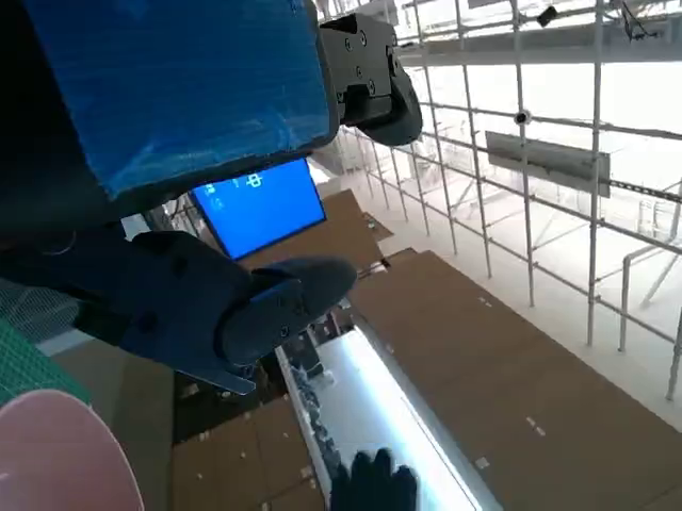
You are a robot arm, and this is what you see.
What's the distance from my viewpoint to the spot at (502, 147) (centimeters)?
345.1 centimeters.

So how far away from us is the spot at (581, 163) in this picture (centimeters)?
284.5 centimeters.

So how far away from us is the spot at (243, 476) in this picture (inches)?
82.9 inches.

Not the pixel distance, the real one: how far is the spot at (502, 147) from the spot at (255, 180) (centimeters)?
273.0 centimeters.

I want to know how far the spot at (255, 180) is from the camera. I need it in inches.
53.5 inches.

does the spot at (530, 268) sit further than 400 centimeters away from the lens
No.

